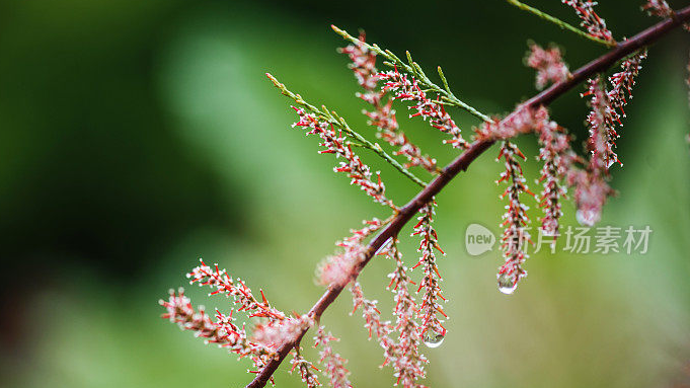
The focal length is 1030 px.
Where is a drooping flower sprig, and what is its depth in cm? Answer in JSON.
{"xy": [513, 219], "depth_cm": 21.5}
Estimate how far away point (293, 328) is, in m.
0.209
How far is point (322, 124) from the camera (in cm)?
22.2
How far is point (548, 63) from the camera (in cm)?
20.8
